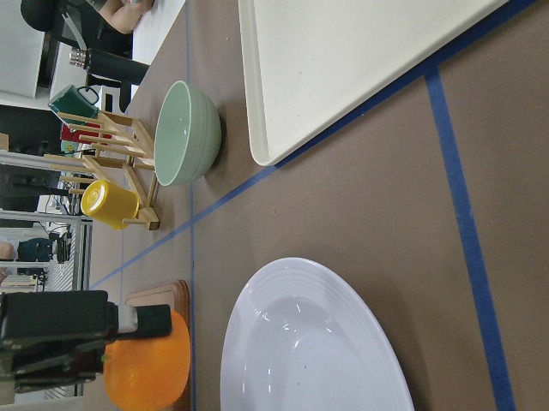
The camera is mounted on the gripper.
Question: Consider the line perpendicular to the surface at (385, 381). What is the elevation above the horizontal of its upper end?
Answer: 77°.

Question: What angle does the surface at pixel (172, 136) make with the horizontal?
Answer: 58°.

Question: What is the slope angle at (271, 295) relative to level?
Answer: 19°.

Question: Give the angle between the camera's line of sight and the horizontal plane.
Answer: 33°.

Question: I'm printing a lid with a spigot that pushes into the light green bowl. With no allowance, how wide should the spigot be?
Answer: 12.8 cm.

